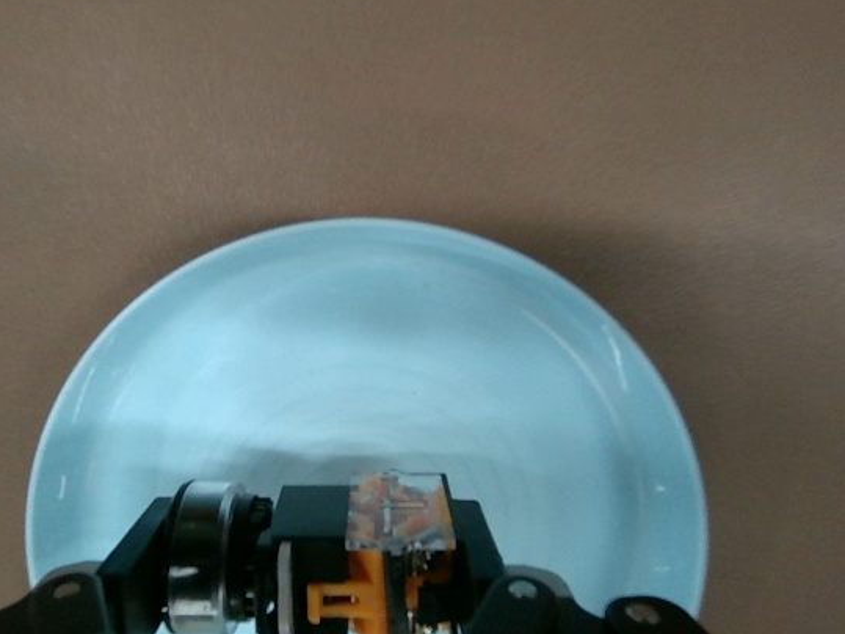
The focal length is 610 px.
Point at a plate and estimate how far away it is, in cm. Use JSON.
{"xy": [322, 352], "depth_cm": 17.3}
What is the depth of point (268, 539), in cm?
13.3
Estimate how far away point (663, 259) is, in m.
0.173
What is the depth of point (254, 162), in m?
0.171
